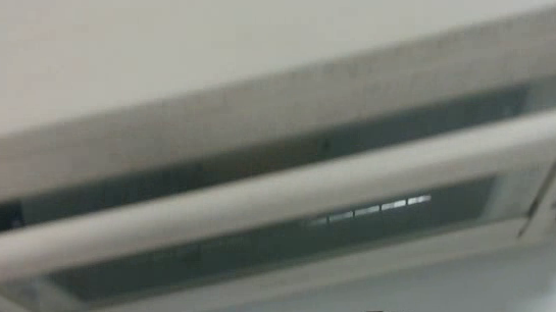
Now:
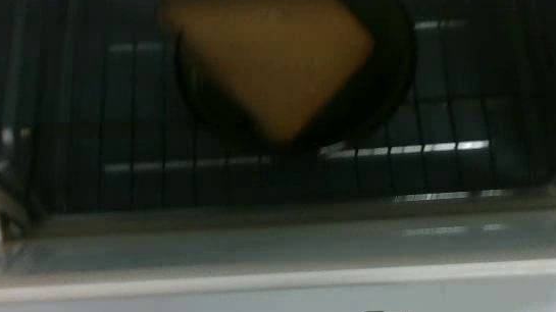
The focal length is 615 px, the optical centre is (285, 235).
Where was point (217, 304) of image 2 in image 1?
out of view
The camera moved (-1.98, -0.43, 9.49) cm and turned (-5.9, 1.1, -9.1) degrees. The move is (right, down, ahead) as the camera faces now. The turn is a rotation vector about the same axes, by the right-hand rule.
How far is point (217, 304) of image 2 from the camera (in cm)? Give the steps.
Match in image 1: out of view, so can't triangulate
Depth ≈ 44.1 cm
